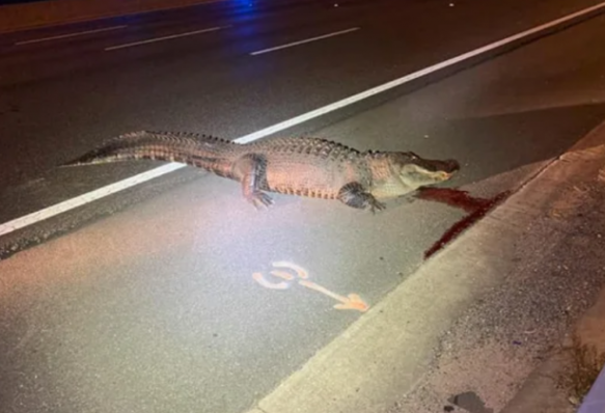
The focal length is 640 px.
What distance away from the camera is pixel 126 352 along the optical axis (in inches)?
149

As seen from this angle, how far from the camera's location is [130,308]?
4.21m

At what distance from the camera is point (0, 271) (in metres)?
4.69

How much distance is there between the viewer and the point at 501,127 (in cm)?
738

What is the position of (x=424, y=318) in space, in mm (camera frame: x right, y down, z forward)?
(760, 691, 3946)

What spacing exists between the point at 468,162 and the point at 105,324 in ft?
12.7

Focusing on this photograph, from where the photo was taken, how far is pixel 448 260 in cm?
454

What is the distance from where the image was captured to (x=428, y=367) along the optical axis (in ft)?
11.5

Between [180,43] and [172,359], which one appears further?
[180,43]

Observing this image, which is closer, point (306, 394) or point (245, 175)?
point (306, 394)

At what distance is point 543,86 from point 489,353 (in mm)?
6399

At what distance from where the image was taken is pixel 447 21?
1438 cm

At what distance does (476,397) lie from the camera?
3266mm

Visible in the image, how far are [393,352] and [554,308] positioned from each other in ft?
3.53

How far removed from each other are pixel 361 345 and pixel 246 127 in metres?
4.41

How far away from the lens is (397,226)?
518 cm

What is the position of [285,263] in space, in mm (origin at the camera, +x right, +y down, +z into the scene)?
(-120, 413, 4679)

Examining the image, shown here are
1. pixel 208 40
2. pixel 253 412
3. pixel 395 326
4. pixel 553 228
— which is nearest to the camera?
pixel 253 412

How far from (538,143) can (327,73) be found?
4123 millimetres

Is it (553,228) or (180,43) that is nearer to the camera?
(553,228)

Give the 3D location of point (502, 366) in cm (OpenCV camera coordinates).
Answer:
(109, 87, 345)

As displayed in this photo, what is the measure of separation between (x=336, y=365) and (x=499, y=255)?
1674mm

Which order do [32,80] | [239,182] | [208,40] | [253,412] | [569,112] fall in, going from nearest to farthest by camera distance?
[253,412] < [239,182] < [569,112] < [32,80] < [208,40]
